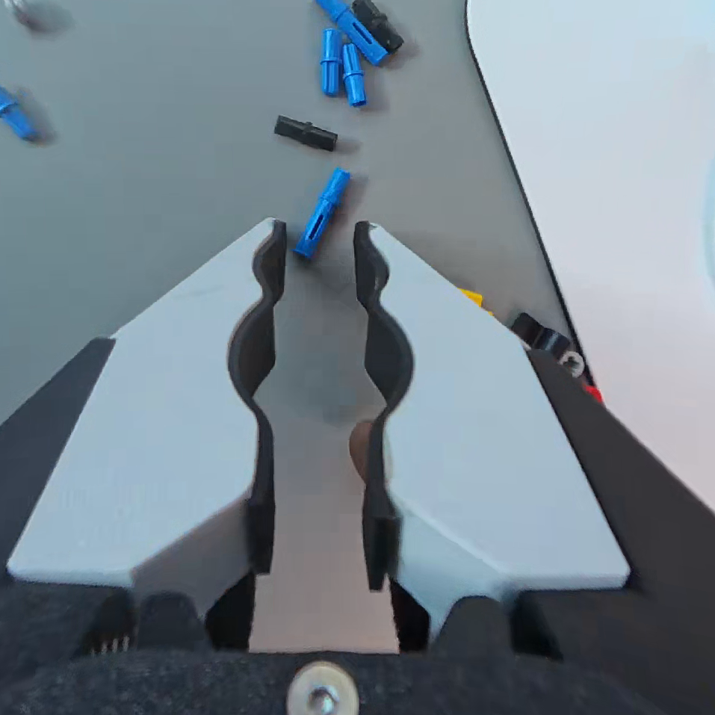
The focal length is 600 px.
The distance between the lens and the spot at (642,382) is 17.2 centimetres.
Depth-wise, of the spot at (454,450) and the spot at (253,103), the nearer is the spot at (454,450).
Along the depth axis, the spot at (289,302) lies beyond the spot at (139,575) by 9.1 centimetres.
By my estimate, the spot at (678,158) is 16.4 centimetres from the camera.
In camera coordinates, the spot at (248,545) has a depth of 7.5 centimetres.
Taking depth into account, the spot at (139,575) and the spot at (678,158) are 16.7 centimetres apart.
From the spot at (454,450) to the spot at (642,382) it is 11.3 centimetres.
